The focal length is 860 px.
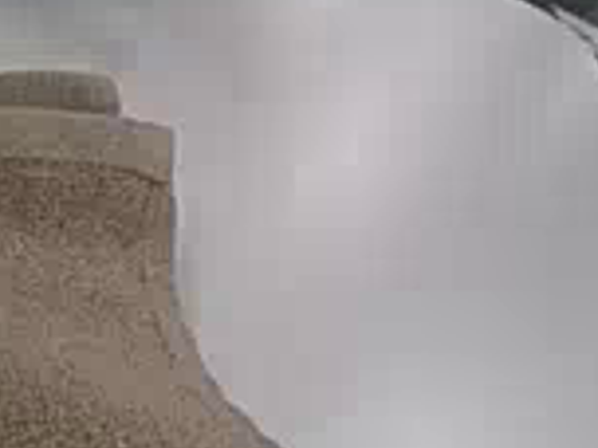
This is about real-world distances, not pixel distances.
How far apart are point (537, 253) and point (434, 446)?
6.00 inches

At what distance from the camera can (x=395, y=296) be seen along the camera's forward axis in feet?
1.04

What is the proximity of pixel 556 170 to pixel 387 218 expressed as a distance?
16.5cm

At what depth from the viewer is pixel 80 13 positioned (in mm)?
351

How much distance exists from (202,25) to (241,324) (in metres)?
0.19

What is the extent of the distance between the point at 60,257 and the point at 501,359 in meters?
0.17

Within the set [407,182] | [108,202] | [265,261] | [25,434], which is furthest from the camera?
[407,182]

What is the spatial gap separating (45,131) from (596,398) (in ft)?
0.73

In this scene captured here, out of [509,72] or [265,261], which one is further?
[509,72]

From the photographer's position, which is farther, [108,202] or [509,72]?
[509,72]

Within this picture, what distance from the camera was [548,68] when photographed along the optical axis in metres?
0.62

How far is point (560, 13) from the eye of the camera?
4.57 meters

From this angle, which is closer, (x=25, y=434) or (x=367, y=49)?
(x=25, y=434)

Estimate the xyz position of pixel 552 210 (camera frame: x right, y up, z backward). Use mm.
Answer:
(119, 7, -443)

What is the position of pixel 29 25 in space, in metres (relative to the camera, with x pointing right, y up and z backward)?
(-0.107, 0.079, -0.324)

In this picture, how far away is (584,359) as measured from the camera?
35.1 centimetres

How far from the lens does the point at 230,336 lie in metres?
0.26

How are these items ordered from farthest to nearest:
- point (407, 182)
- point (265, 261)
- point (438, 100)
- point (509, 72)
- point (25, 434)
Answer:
1. point (509, 72)
2. point (438, 100)
3. point (407, 182)
4. point (265, 261)
5. point (25, 434)

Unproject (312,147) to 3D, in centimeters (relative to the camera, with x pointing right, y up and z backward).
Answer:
(0.4, 3.3, -36.8)

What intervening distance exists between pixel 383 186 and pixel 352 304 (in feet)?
0.29

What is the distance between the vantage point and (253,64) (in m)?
0.40

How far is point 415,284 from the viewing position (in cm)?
32.9

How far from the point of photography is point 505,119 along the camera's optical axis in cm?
50.5
